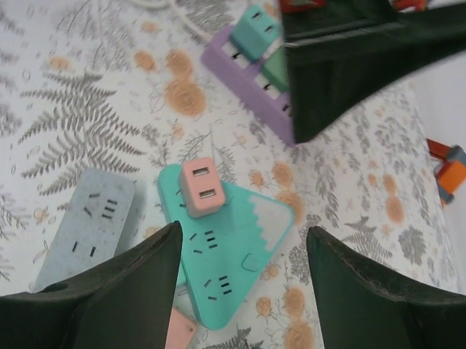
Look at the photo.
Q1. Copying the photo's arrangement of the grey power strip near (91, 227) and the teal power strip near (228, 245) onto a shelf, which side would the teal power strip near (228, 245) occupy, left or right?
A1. Right.

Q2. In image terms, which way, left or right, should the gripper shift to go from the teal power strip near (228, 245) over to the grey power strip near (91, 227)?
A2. Left.

